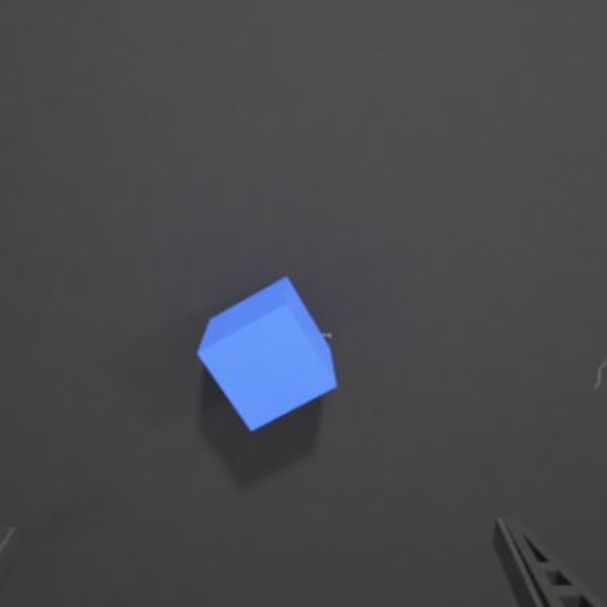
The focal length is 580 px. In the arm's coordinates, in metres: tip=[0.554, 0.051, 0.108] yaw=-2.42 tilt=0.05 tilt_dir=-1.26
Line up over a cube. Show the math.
Cube: pixel (268, 354)
Going straight down, the gripper lands at: (267, 406)
Gap right in the picture ≈ 0.001 m
Gap up in the picture ≈ 0.016 m
Picture right, in the arm's axes = (cos(yaw), sin(yaw)) = (cos(-2.42), sin(-2.42)) = (-0.751, -0.661)
Picture up, in the arm's axes = (-sin(yaw), cos(yaw)) = (0.661, -0.751)
Move = gap right × picture right + gap up × picture up = 0.001 × (-0.751, -0.661) + 0.016 × (0.661, -0.751) = (0.010, -0.013) m
New position = tip + move = (0.554, 0.051) + (0.010, -0.013) = (0.564, 0.038) m
Length of the move = √(0.010² + (-0.013)²) = 0.016 m
Lined up before the move (within 0.02 m)? 0.016 < 0.02, so yes
